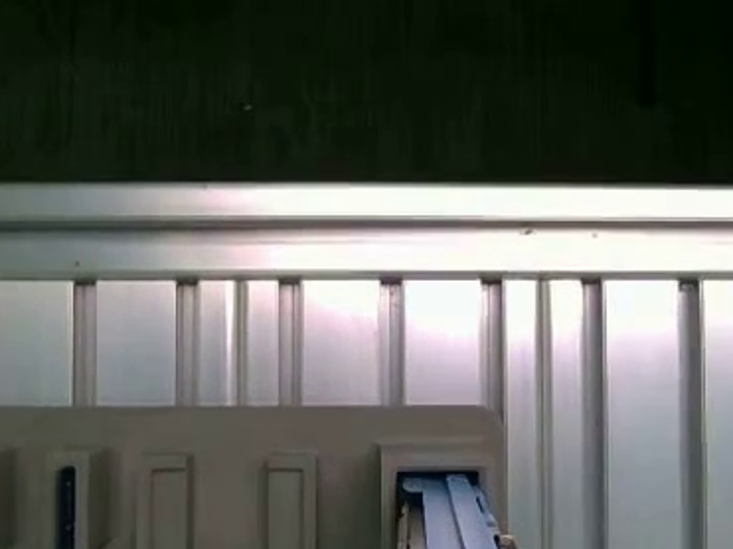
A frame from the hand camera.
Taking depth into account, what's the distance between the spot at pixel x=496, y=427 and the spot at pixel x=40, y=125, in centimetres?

Best guess: 105.0 centimetres.

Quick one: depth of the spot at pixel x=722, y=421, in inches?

Around 11.8 inches.

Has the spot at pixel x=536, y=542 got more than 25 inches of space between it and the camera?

No.

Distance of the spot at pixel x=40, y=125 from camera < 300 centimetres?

Yes.

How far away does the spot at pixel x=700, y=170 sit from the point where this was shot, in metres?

Looks like 1.152 metres.

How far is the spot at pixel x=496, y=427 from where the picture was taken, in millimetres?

Close to 295 millimetres.

